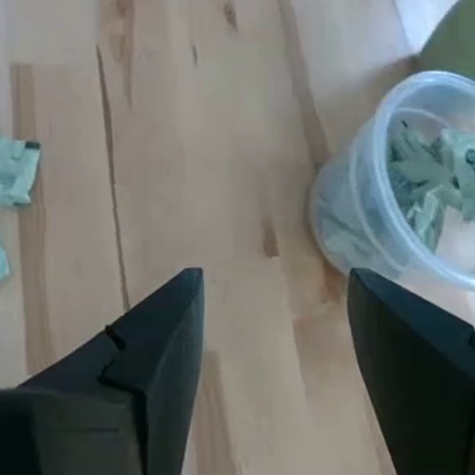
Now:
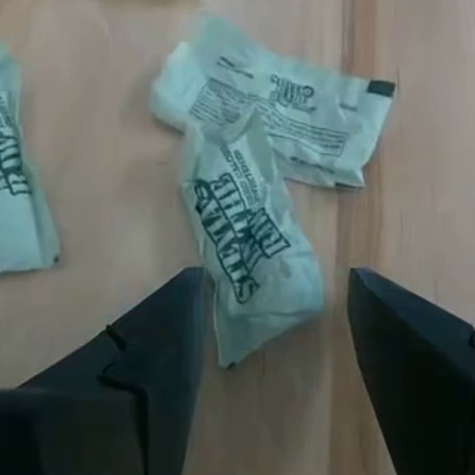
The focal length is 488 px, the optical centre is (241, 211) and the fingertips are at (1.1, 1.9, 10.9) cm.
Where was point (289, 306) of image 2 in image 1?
out of view
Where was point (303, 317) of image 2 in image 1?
out of view
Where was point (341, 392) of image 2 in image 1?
[27, 311]
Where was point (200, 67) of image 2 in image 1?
out of view
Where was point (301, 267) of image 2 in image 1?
out of view
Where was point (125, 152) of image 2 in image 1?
out of view
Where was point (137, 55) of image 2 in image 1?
out of view
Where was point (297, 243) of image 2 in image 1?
out of view
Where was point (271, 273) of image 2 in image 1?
out of view
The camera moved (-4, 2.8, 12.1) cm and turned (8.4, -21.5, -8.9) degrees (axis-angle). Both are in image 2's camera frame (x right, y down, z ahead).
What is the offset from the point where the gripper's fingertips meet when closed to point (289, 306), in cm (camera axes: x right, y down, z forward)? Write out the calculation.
Match in image 1: out of view, so can't triangulate
Depth by eye ≈ 10.3 cm
Right of the camera = (x - centre x) × depth / focal length = (289 - 241) × 10.3 / 488 = 1.0 cm
Down from the camera = (y - centre y) × depth / focal length = (306 - 211) × 10.3 / 488 = 2.0 cm
From the fingertips = (right, down, depth) - fingertips = (1.0, 2.0, 10.3) - (1.1, 1.9, 10.9) = (-0.1, 0.1, -0.6) cm
Would closing now pinch that exact spot? yes
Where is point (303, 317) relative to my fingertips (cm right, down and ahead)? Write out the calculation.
Match in image 1: out of view, so can't triangulate
Depth by eye ≈ 10.1 cm
Right of the camera = (x - centre x) × depth / focal length = (303 - 241) × 10.1 / 488 = 1.3 cm
Down from the camera = (y - centre y) × depth / focal length = (317 - 211) × 10.1 / 488 = 2.2 cm
From the fingertips = (right, down, depth) - fingertips = (1.3, 2.2, 10.1) - (1.1, 1.9, 10.9) = (0.2, 0.3, -0.8) cm
Would closing now pinch that exact spot? yes
